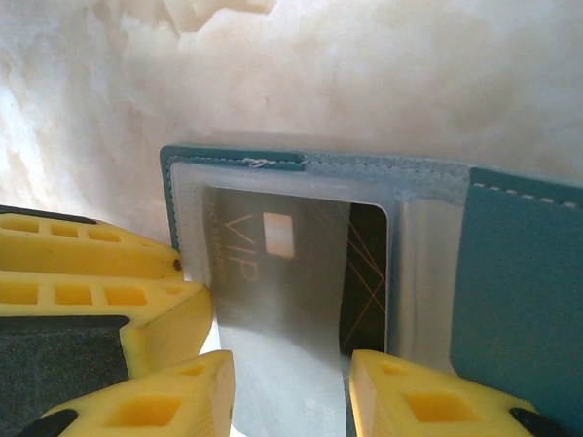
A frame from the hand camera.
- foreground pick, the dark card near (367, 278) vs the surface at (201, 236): dark card near (367, 278)
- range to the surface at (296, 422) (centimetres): 11.3
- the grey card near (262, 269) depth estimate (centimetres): 10.5
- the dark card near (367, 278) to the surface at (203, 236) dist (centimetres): 5.5
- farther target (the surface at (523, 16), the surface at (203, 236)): surface at (203, 236)
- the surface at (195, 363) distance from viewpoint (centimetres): 8.1
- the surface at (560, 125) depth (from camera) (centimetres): 6.6
